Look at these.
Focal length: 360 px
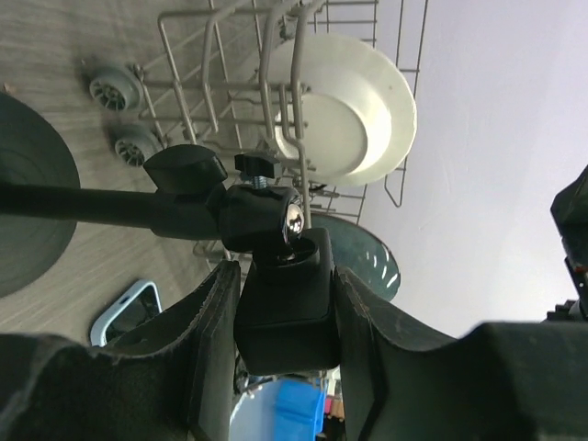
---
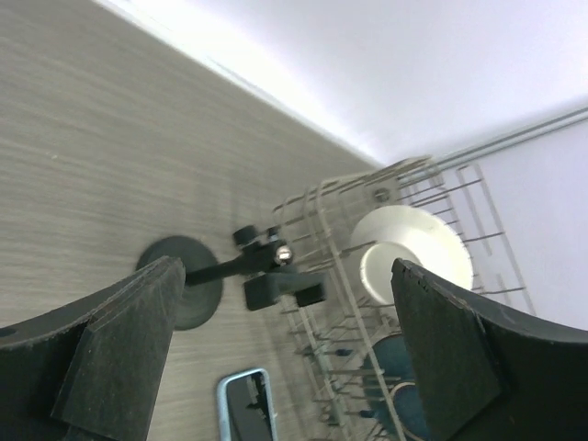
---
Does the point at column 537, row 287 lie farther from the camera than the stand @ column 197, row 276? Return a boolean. true
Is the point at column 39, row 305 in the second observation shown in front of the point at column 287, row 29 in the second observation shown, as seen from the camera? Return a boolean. true
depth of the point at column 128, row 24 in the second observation The depth is 0.477 m.
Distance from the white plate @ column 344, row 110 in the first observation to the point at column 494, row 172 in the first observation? 0.543 m
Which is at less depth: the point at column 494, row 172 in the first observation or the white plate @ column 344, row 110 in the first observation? The white plate @ column 344, row 110 in the first observation is closer.
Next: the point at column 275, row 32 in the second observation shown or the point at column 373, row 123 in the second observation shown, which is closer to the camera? I'd say the point at column 275, row 32 in the second observation shown.
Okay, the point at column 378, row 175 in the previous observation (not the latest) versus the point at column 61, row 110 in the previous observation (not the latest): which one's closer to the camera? The point at column 61, row 110 in the previous observation (not the latest) sits closer.
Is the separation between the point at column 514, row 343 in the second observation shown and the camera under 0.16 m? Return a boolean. true
